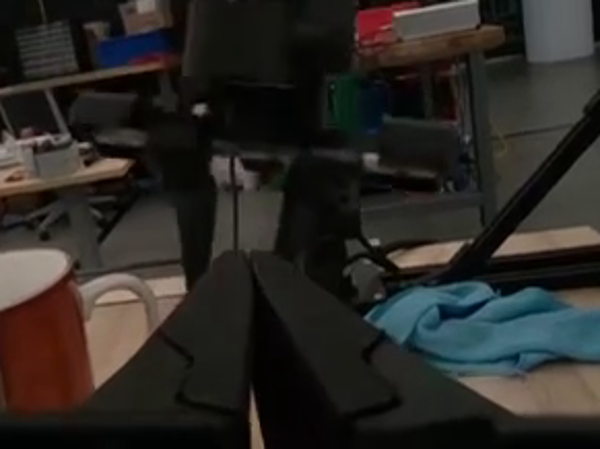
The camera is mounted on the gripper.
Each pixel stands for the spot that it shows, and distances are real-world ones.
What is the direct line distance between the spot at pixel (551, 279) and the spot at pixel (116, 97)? about 62 centimeters
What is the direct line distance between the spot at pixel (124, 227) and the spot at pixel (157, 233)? about 31 centimeters
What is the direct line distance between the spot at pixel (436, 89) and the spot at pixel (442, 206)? about 64 centimeters
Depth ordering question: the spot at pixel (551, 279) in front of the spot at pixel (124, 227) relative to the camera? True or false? true
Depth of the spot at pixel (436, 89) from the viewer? about 333 centimeters
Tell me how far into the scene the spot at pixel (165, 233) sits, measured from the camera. about 348 centimeters
